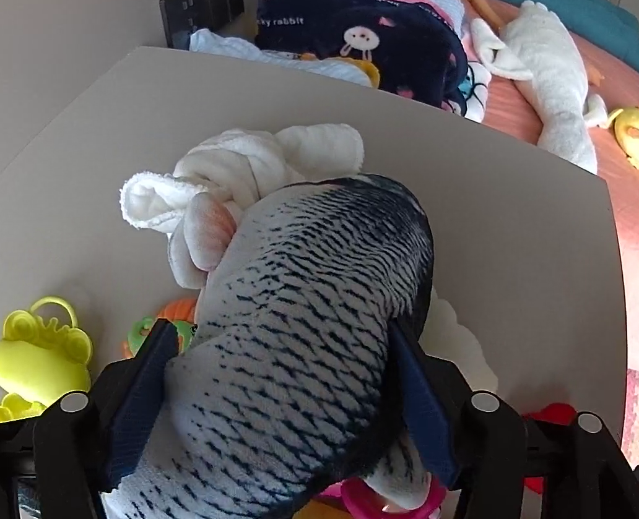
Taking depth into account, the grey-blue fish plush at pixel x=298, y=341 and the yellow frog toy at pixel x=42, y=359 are 128 millimetres apart.
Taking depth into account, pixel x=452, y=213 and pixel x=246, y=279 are 169 millimetres apart.
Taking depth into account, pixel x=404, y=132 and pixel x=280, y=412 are 241 millimetres apart.
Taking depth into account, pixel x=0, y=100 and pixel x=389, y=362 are 317 millimetres apart.
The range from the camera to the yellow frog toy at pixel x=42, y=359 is 134 millimetres.
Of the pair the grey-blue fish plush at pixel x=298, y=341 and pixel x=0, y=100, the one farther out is pixel x=0, y=100.
